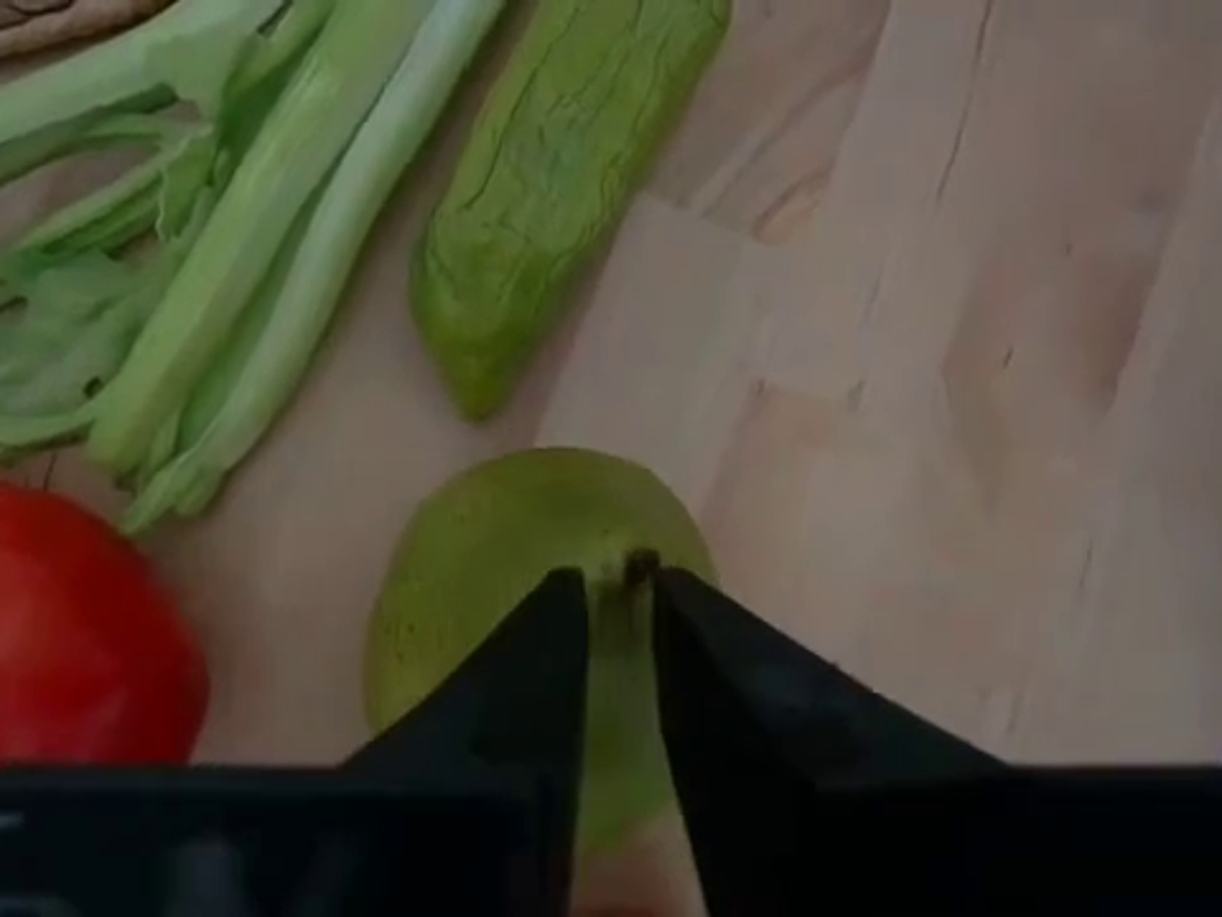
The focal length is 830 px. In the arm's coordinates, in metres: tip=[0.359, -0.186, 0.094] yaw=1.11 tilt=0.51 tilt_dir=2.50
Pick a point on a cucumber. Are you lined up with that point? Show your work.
Cucumber: at (607, 67)
Going straight down, the gripper lands at: (619, 609)
Gap right in the image: about 0.007 m
Gap up in the image: about 0.116 m
Image right, in the arm's axes = (cos(yaw), sin(yaw)) = (cos(1.11), sin(1.11)) = (0.445, 0.896)
Image up, in the arm's axes = (-sin(yaw), cos(yaw)) = (-0.896, 0.445)
Move = gap right * image right + gap up * image up = 0.007 * (0.445, 0.896) + 0.116 * (-0.896, 0.445) = (-0.101, 0.058) m
Goal = tip + move = (0.359, -0.186) + (-0.101, 0.058) = (0.258, -0.128) m
Distance to move = sqrt((-0.101)^2 + 0.058^2) = 0.116 m
Lined up (within 0.02 m)? 0.116 >= 0.02, so no
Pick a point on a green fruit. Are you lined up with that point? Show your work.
Green fruit: at (551, 508)
Going straight down, the gripper lands at: (619, 609)
Gap right in the image: about -0.008 m
Gap up in the image: about 0.016 m
Image right, in the arm's axes = (cos(yaw), sin(yaw)) = (cos(1.11), sin(1.11)) = (0.445, 0.896)
Image up, in the arm's axes = (-sin(yaw), cos(yaw)) = (-0.896, 0.445)
Move = gap right * image right + gap up * image up = -0.008 * (0.445, 0.896) + 0.016 * (-0.896, 0.445) = (-0.018, 0.000) m
Goal = tip + move = (0.359, -0.186) + (-0.018, 0.000) = (0.341, -0.186) m
Distance to move = sqrt((-0.018)^2 + 0.000^2) = 0.018 m
Lined up (within 0.02 m)? 0.018 < 0.02, so yes
